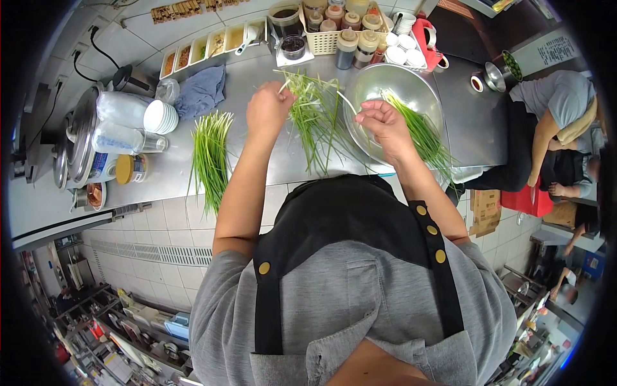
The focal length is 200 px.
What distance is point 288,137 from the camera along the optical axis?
582 millimetres

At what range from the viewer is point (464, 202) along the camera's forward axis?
1.395 metres

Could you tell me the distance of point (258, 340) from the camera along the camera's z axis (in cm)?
14.5

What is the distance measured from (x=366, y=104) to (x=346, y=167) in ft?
0.856

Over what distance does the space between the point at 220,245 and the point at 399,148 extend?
14.38 inches

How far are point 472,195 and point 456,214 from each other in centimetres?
159.2

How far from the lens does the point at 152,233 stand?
1504 mm

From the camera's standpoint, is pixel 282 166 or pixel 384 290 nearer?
pixel 384 290

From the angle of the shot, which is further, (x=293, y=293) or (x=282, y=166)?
(x=282, y=166)

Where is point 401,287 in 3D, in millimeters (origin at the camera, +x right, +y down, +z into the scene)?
(89, 94, 167)

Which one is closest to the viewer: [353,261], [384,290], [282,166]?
[384,290]

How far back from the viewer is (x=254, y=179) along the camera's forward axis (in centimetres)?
34.3

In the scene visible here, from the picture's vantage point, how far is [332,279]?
0.183 metres

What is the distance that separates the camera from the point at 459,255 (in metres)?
0.190

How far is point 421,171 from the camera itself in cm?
30.5

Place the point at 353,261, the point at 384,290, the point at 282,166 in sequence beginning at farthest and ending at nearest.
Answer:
the point at 282,166 → the point at 353,261 → the point at 384,290

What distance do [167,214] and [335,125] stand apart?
5.529ft

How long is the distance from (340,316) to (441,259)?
127 millimetres

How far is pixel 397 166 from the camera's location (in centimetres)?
33.5

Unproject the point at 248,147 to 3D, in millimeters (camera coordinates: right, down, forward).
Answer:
(-118, -83, 341)

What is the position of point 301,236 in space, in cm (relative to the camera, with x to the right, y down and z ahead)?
(-1.2, 4.9, 22.2)

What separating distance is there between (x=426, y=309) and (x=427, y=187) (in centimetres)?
22.1
